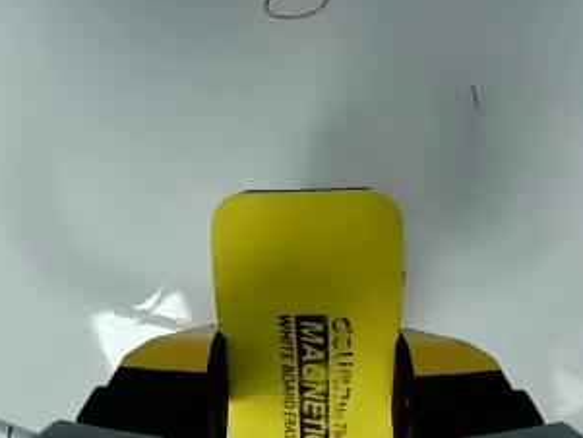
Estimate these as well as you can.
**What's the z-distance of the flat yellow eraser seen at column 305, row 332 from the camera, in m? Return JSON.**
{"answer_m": 0.10}

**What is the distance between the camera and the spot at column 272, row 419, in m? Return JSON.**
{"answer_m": 0.10}

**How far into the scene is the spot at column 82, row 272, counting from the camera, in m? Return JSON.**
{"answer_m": 0.20}

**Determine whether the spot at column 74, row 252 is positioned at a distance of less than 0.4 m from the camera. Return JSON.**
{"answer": true}

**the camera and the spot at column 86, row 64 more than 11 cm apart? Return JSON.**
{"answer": true}

